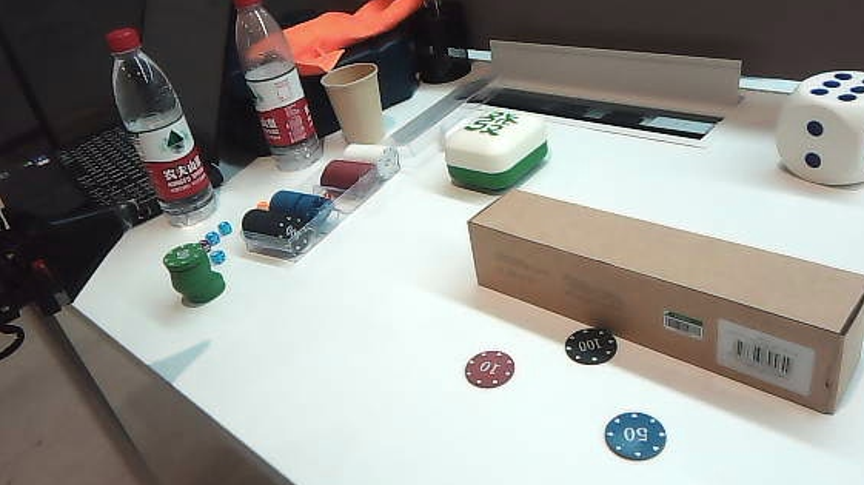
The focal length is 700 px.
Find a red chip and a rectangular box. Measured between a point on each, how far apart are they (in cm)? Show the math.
Red chip: pixel (490, 367), depth ≈ 54.1 cm
Rectangular box: pixel (664, 277), depth ≈ 48.6 cm
Difference in the image plane ≈ 13.6 cm
Depth difference = 54.1 - 48.6 = 5.5 cm
Total distance = sqrt(difference in the image plane^2 + depth difference^2) = sqrt(13.6^2 + 5.5^2) = 14.7 cm
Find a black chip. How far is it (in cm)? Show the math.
Location: (590, 347)
Edges: (565, 345), (616, 345)
Span in pixels = 616 - 565 = 51 px
Actual span ≈ 3.8 cm
Distance from the camera = focal length * actual span / span in pixels = 700 * 3.8 / 51 = 52.2 cm
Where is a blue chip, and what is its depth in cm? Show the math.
Location: (633, 436)
Edges: (604, 436), (666, 436)
Span in pixels = 666 - 604 = 62 px
Actual span ≈ 3.9 cm
Distance from the camera = focal length * actual span / span in pixels = 700 * 3.9 / 62 = 44.0 cm
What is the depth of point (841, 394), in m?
0.449
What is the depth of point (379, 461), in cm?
48.6
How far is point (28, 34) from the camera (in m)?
2.649
